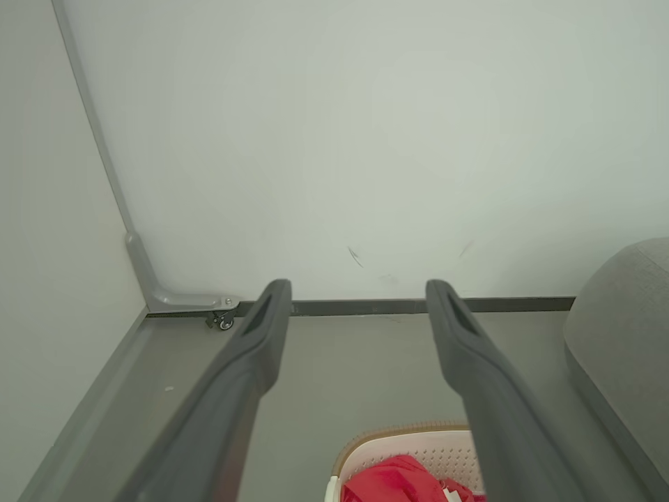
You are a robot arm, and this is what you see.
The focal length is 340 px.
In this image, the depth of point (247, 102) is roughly 66.7cm.
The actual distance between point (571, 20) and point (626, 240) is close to 53.2cm.
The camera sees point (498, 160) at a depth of 69.3cm.
